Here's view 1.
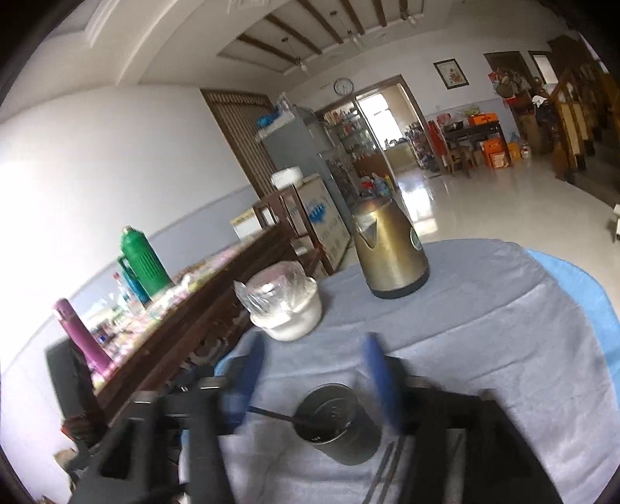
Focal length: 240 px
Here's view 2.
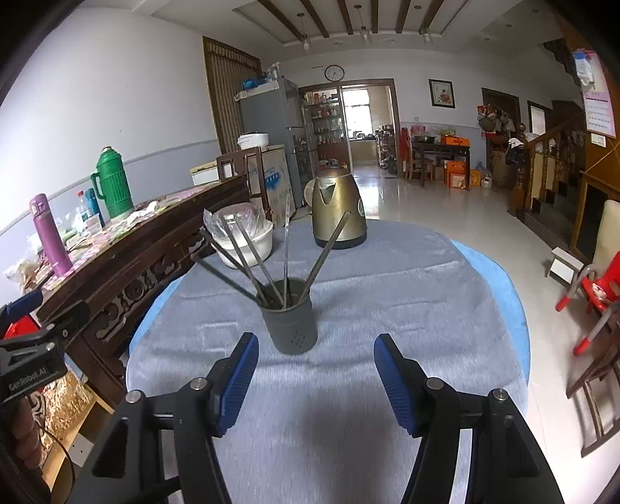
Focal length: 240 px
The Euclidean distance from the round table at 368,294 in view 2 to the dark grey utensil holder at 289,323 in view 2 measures 0.19 metres.
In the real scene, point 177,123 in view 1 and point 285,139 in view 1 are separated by 1.40 metres, point to point.
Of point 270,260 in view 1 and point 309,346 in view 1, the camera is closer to point 309,346 in view 1.
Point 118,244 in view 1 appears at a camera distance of 1.22 metres.
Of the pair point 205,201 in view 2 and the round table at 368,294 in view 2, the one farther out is point 205,201 in view 2.
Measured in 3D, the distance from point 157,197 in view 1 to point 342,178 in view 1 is 2.37 metres.
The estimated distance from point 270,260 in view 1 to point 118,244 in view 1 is 1.21 metres.
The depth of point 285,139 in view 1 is 2.72 metres.
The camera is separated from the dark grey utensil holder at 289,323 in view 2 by 0.32 metres.
